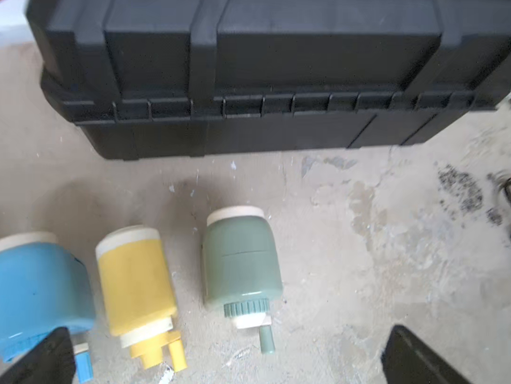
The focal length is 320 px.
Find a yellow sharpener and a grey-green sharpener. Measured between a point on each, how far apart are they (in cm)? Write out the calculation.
Yellow sharpener: at (135, 280), depth ≈ 21.3 cm
Grey-green sharpener: at (242, 268), depth ≈ 22.5 cm
Offset across the image ≈ 7.2 cm
Depth offset = 22.5 - 21.3 = 1.2 cm
Distance = √(offset across the image² + depth offset²) = √(7.2² + 1.2²) = 7.3 cm
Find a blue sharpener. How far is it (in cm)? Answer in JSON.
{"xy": [31, 294], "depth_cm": 20.2}
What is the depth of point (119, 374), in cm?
25.9
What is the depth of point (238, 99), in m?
0.252
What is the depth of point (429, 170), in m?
0.384
